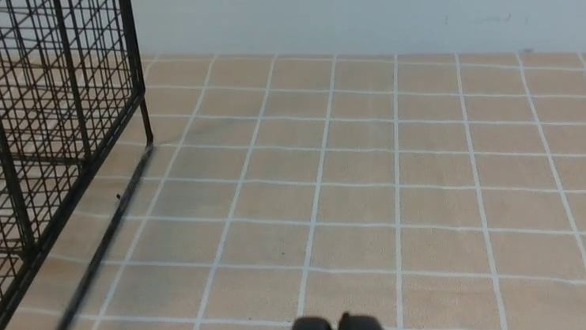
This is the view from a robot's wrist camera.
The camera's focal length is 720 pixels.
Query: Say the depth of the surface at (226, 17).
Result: 71cm
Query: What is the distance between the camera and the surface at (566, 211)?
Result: 49cm
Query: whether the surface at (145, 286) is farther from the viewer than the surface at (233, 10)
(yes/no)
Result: no
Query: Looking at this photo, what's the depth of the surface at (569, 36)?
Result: 70cm
